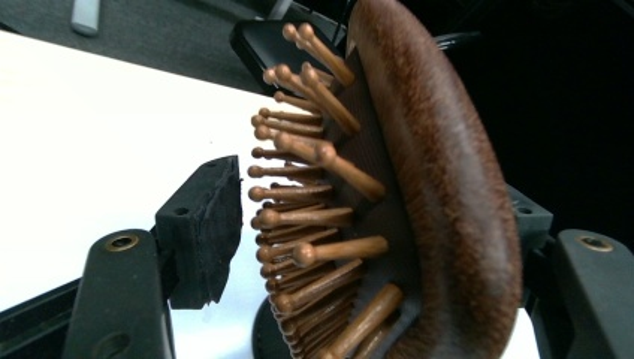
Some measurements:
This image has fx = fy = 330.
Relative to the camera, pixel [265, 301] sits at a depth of 23 cm.
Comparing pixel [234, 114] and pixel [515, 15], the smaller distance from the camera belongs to pixel [234, 114].
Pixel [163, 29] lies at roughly 131 cm from the camera.
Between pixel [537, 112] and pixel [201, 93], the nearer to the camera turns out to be pixel [201, 93].
